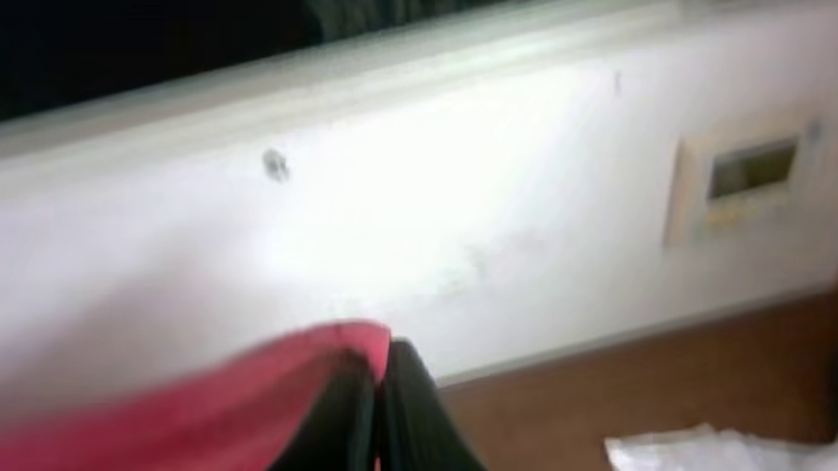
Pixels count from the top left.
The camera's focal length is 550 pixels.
Tell me how far into the scene the wall thermostat at pixel (741, 164) sits, measured from the camera.
A) 972 mm
B) 500 mm
B)
Ignore everything else; how wide is the wall thermostat at pixel (741, 164)?
A) 1065 mm
B) 535 mm
C) 135 mm
D) 269 mm
C)
